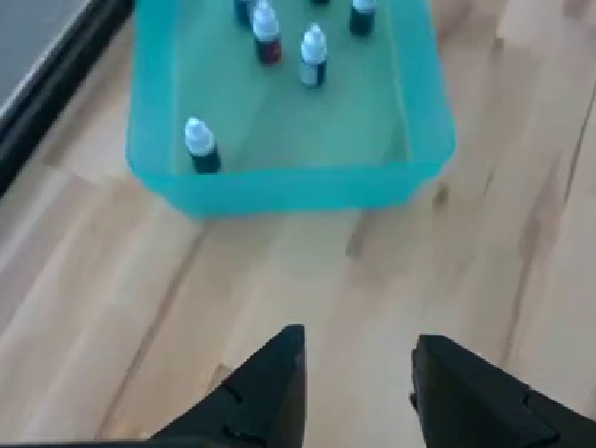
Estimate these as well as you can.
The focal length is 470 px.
- EE-frame delta to the white-capped bottle at (x=313, y=48) (mm; count right and down and forward as positive): [-17, -86, 253]
- the white bottle cap at (x=265, y=24) offset left or right of the jaws (mm; use signs: + is right): -51
- wrist image vertical delta from the gripper's centerline to the white bottle cap at (x=265, y=24) (mm; use signs: + is down): -102
- the teal tray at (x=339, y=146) distance along gripper axis (mm): 252
- axial distance tip to the white bottle cap at (x=265, y=24) (mm): 265
- Hand cam up/down from the tool axis for the teal tray: up
